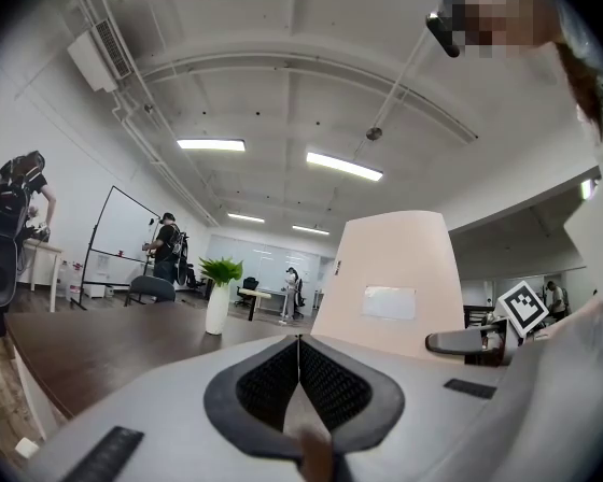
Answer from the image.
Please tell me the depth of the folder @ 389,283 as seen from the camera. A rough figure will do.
0.3 metres
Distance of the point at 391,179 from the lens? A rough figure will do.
3.4 metres
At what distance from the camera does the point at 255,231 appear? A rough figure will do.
5.9 metres
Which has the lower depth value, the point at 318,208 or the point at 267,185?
the point at 267,185
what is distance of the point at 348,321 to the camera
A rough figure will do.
0.3 metres
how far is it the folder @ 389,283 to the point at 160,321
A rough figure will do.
0.7 metres
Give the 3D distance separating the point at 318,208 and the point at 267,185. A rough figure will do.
1.8 metres
